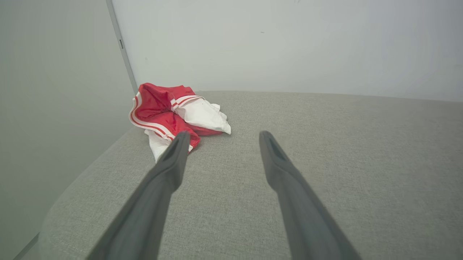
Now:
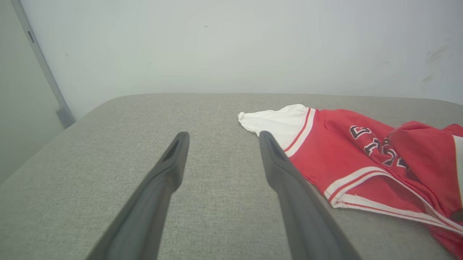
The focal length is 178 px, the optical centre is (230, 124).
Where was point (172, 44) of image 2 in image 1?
[231, 49]
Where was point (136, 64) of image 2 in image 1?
[199, 66]
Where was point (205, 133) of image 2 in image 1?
[262, 121]
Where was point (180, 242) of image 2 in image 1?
[247, 195]
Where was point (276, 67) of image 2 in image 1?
[329, 69]
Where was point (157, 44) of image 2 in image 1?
[218, 49]
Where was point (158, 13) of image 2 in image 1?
[221, 23]
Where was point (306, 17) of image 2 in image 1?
[363, 19]
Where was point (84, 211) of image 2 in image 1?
hidden
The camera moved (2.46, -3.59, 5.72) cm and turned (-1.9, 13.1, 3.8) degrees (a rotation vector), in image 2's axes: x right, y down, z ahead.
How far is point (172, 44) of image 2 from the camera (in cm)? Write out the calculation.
In image 1: (231, 49)
Lens distortion: small
With the camera's turn undone = (231, 49) rotated by (1.9, -13.1, -3.8) degrees = (184, 41)
Shift in x = 184 − 172 = 12 px
Pixels from centre = 184 − 230 = -46 px
Depth = (focal length × move right − pixels from centre × move ahead) ÷ shift = (178 × 2.46 − (-46) × 5.72) ÷ 12 = (437.88 − (-263.12)) ÷ 12 = 701 ÷ 12 = 58.4 cm
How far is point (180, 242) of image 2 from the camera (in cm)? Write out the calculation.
In image 1: (247, 195)
Lens distortion: small
With the camera's turn undone = (247, 195) rotated by (1.9, -13.1, -3.8) degrees = (211, 188)
Shift in y = 188 − 242 = -54 px
Pixels from centre = 188 − 124 = 64 px
Depth = (focal length × move down − pixels from centre × move ahead) ÷ shift = (178 × (-3.59) − 64 × 5.72) ÷ (-54) = (-639.02 − 366.08) ÷ (-54) = -1005.1 ÷ (-54) = 18.6 cm
